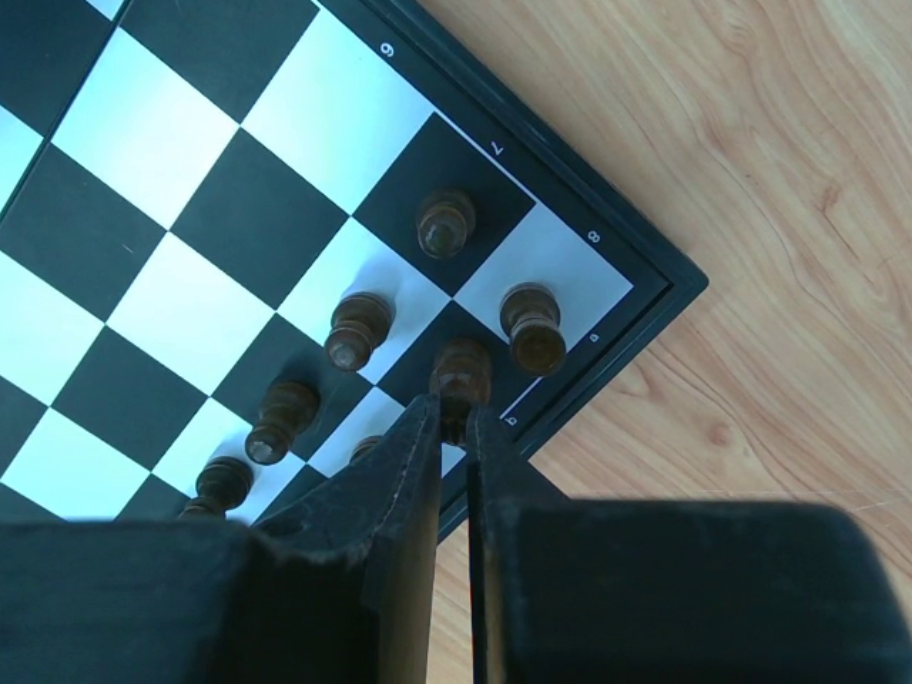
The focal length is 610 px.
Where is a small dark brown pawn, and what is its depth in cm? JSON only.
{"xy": [527, 305], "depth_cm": 16.1}
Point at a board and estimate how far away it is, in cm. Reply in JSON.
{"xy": [163, 170], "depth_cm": 15.9}
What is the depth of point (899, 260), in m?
0.188
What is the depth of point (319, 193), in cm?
16.1
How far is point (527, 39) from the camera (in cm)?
16.6
